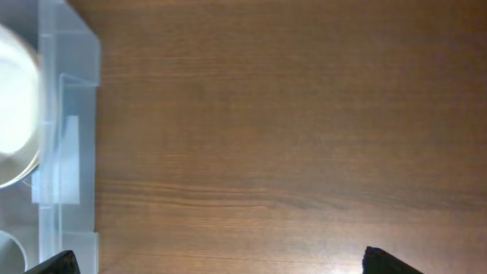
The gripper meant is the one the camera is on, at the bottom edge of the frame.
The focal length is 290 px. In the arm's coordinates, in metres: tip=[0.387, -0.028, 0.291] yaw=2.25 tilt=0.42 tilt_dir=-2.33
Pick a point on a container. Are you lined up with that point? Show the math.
Container: pixel (48, 202)
Going straight down, the gripper lands at: (228, 184)
Error right in the picture ~ -0.170 m
Error up in the picture ~ -0.008 m
Picture right, in the arm's axes = (cos(yaw), sin(yaw)) = (cos(2.25), sin(2.25)) = (-0.628, 0.778)
Picture up, in the arm's axes = (-sin(yaw), cos(yaw)) = (-0.778, -0.628)
Move = error right * picture right + error up * picture up = -0.170 * (-0.628, 0.778) + (-0.008) * (-0.778, -0.628) = (0.113, -0.127) m
Goal = tip + move = (0.387, -0.028) + (0.113, -0.127) = (0.500, -0.155) m
Distance to move = sqrt(0.113**2 + (-0.127)**2) = 0.170 m
Lined up (within 0.02 m)? 0.170 >= 0.02, so no
